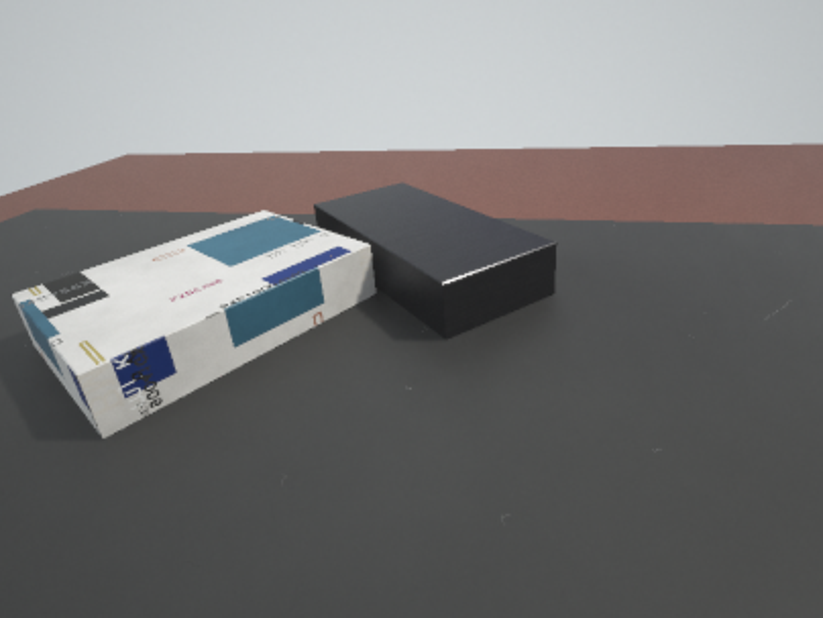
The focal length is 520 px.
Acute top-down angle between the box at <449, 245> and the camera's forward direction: 29°
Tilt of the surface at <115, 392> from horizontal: 90°
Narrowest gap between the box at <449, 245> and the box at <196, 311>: 0.005m
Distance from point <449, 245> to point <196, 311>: 0.172m
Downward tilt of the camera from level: 30°
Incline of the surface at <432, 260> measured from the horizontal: 0°
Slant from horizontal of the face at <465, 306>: 90°
